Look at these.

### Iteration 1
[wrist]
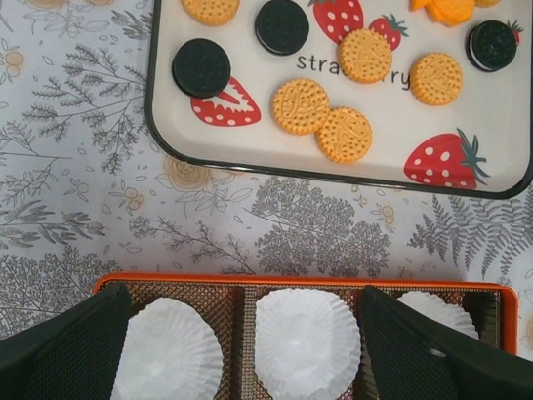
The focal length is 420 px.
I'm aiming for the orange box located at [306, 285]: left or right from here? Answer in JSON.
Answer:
{"estimate": "right"}

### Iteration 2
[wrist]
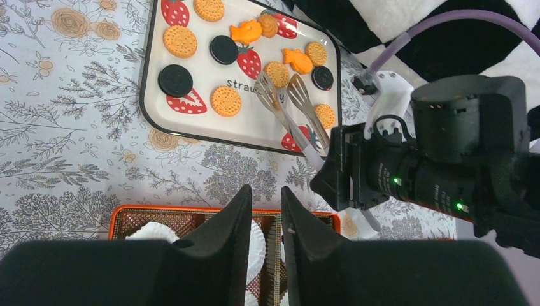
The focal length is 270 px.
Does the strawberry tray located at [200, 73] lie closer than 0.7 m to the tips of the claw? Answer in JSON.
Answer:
{"estimate": true}

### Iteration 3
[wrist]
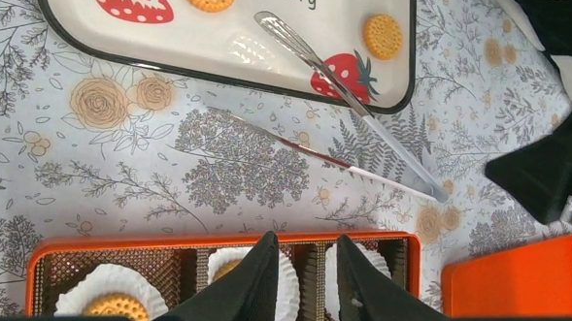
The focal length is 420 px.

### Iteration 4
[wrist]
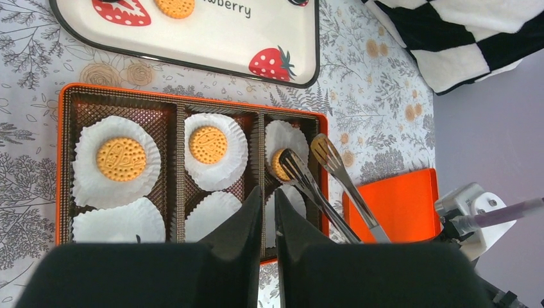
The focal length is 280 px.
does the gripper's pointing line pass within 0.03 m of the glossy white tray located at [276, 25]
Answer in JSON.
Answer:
{"estimate": false}
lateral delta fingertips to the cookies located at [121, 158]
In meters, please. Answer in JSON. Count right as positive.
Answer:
{"right_m": -0.161}
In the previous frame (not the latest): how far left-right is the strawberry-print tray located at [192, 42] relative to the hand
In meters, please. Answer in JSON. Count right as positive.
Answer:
{"right_m": -0.100}
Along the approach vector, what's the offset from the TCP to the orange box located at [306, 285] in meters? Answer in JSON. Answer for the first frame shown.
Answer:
{"estimate_m": 0.101}
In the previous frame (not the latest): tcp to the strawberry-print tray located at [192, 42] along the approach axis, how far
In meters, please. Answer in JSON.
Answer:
{"estimate_m": 0.233}
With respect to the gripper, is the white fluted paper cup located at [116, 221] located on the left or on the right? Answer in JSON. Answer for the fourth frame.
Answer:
{"estimate": "left"}
